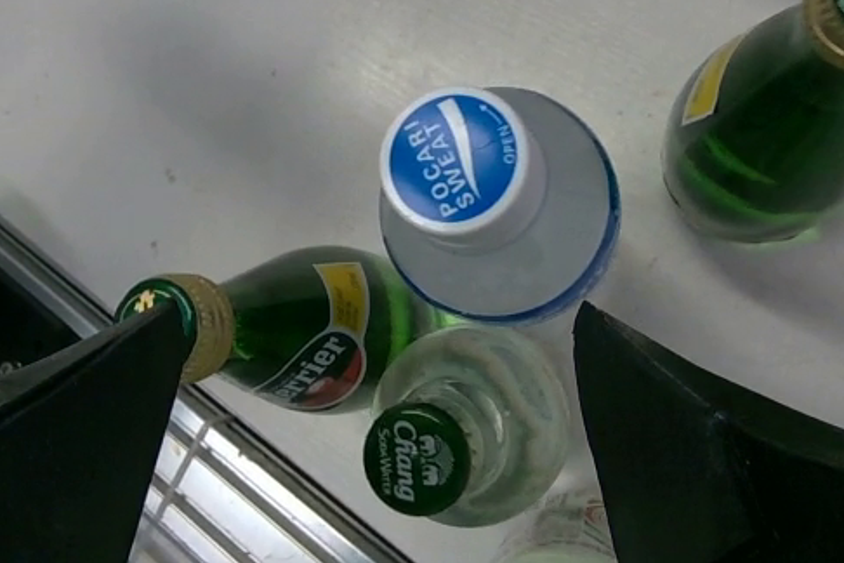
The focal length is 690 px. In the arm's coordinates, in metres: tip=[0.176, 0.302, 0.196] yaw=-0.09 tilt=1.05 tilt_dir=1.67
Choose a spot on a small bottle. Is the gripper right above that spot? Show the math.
Small bottle: at (468, 438)
Going straight down, the gripper lands at: (465, 328)
Offset right in the image ≈ 0.013 m
Offset up in the image ≈ -0.028 m
Image right, in the arm's axes = (cos(yaw), sin(yaw)) = (cos(-0.09), sin(-0.09)) = (0.996, -0.090)
Image up, in the arm's axes = (-sin(yaw), cos(yaw)) = (0.090, 0.996)
Move = offset right × image right + offset up × image up = 0.013 × (0.996, -0.090) + (-0.028) × (0.090, 0.996) = (0.010, -0.029) m
Goal = tip + move = (0.176, 0.302) + (0.010, -0.029) = (0.186, 0.273) m
Distance to move = √(0.010² + (-0.029)²) = 0.031 m
Lined up (within 0.02 m)? 0.031 ≥ 0.02, so no
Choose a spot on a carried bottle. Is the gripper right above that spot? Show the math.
Carried bottle: at (499, 207)
Going straight down, the gripper lands at: (465, 328)
Offset right in the image ≈ 0.031 m
Offset up in the image ≈ 0.021 m
Image right, in the arm's axes = (cos(yaw), sin(yaw)) = (cos(-0.09), sin(-0.09)) = (0.996, -0.090)
Image up, in the arm's axes = (-sin(yaw), cos(yaw)) = (0.090, 0.996)
Move = offset right × image right + offset up × image up = 0.031 × (0.996, -0.090) + 0.021 × (0.090, 0.996) = (0.033, 0.018) m
Goal = tip + move = (0.176, 0.302) + (0.033, 0.018) = (0.209, 0.320) m
Distance to move = √(0.033² + 0.018²) = 0.038 m
Lined up (within 0.02 m)? 0.038 ≥ 0.02, so no
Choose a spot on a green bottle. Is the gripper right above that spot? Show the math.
Green bottle: at (780, 129)
Going straight down, the gripper lands at: (465, 328)
Offset right in the image ≈ 0.093 m
Offset up in the image ≈ 0.052 m
Image right, in the arm's axes = (cos(yaw), sin(yaw)) = (cos(-0.09), sin(-0.09)) = (0.996, -0.090)
Image up, in the arm's axes = (-sin(yaw), cos(yaw)) = (0.090, 0.996)
Move = offset right × image right + offset up × image up = 0.093 × (0.996, -0.090) + 0.052 × (0.090, 0.996) = (0.097, 0.043) m
Goal = tip + move = (0.176, 0.302) + (0.097, 0.043) = (0.273, 0.345) m
Distance to move = √(0.097² + 0.043²) = 0.106 m
Lined up (within 0.02 m)? 0.106 ≥ 0.02, so no
